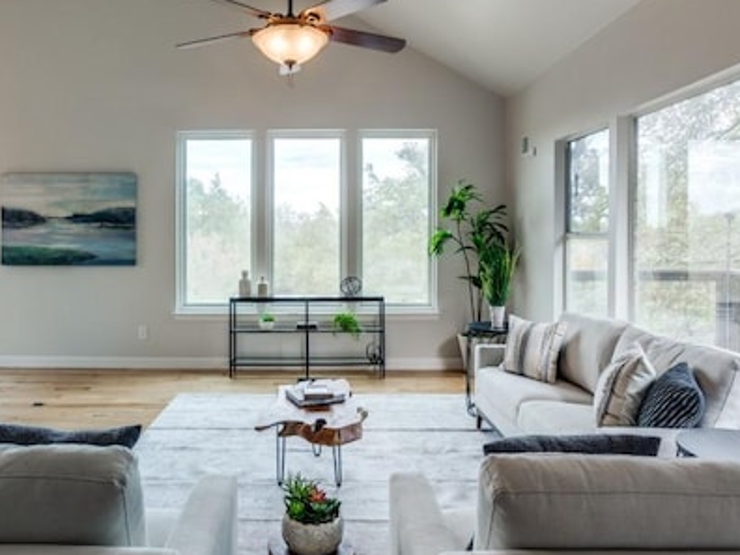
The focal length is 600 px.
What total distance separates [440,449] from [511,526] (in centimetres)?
265

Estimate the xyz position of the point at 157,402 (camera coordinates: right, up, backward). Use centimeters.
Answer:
(-170, -99, -470)

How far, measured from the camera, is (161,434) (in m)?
3.95

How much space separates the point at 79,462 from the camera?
123cm

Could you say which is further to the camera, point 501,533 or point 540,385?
point 540,385

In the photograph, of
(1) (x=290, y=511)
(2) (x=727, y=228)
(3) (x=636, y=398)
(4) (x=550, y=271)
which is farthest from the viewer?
(4) (x=550, y=271)

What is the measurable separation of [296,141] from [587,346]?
3417mm

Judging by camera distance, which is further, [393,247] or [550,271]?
[393,247]

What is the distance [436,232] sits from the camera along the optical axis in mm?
5721

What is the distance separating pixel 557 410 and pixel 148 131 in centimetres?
447

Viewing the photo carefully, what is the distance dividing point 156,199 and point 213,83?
128cm

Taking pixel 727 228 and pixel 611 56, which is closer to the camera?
pixel 727 228

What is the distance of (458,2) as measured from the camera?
4.39 m

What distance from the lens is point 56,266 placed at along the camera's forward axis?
5.61m

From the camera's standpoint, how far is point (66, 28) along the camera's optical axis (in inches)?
214

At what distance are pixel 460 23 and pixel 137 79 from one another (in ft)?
10.2

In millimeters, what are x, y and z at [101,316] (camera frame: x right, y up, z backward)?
(-2661, -380, -5712)

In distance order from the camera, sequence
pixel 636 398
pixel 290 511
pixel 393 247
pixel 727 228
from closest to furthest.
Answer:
pixel 290 511, pixel 636 398, pixel 727 228, pixel 393 247

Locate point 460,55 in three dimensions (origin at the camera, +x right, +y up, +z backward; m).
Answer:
(0.80, 2.02, -5.37)

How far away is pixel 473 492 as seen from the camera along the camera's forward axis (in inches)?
129

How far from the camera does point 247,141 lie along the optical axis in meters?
5.77

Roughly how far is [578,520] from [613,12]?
348cm

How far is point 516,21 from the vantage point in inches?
170
